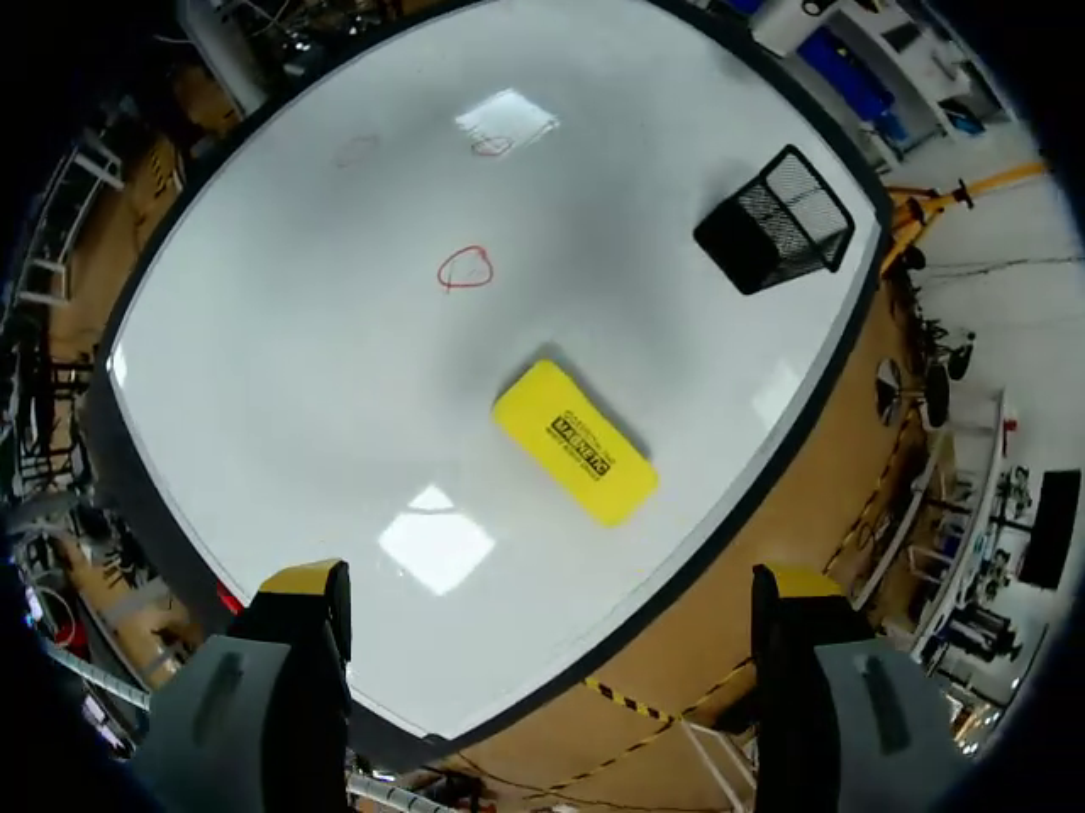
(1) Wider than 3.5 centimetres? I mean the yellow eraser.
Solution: yes
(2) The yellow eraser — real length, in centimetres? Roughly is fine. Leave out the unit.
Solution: 11
